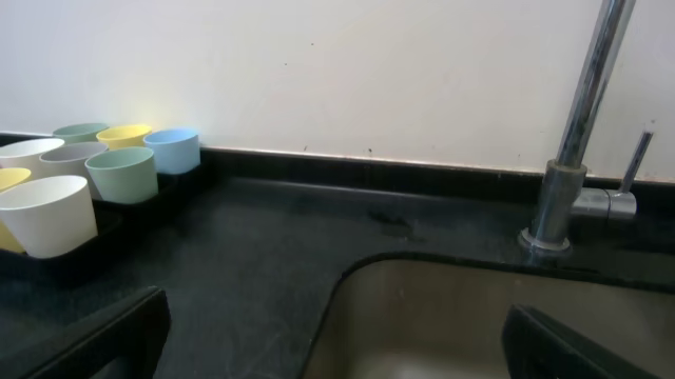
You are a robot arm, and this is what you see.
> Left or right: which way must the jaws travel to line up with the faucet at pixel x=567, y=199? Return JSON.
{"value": "right"}
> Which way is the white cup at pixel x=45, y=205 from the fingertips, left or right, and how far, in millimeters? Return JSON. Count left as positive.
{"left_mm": 274}
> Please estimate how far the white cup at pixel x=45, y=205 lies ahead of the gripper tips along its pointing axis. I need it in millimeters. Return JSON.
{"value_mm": 197}
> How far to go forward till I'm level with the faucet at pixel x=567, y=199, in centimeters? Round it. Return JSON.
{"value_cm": 24}
